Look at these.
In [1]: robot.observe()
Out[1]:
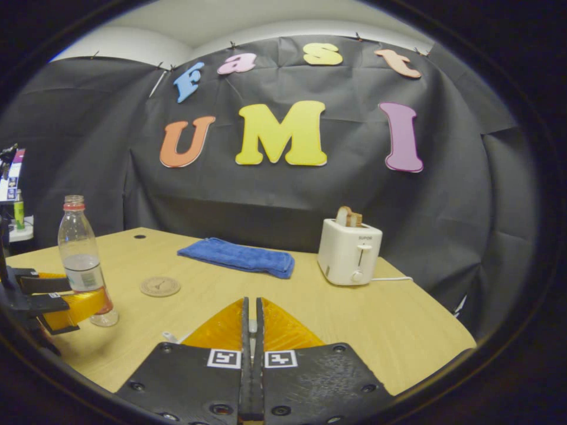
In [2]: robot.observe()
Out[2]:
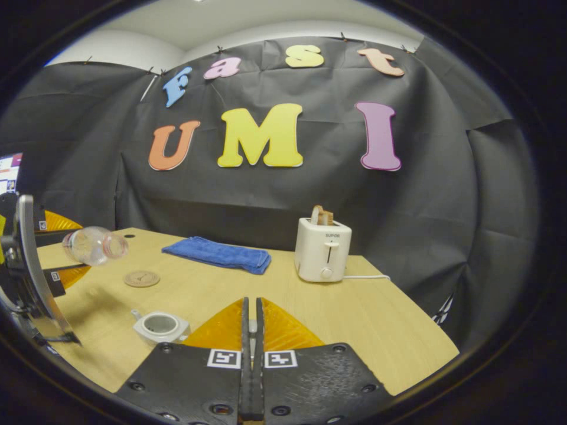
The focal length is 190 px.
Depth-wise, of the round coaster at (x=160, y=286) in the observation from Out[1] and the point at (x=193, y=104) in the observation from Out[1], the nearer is the round coaster at (x=160, y=286) in the observation from Out[1].
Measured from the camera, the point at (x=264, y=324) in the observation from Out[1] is 10 centimeters away.
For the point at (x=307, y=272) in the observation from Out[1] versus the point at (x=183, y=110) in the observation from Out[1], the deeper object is the point at (x=183, y=110) in the observation from Out[1].
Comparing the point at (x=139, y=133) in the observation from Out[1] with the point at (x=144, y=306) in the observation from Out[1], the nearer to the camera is the point at (x=144, y=306) in the observation from Out[1].
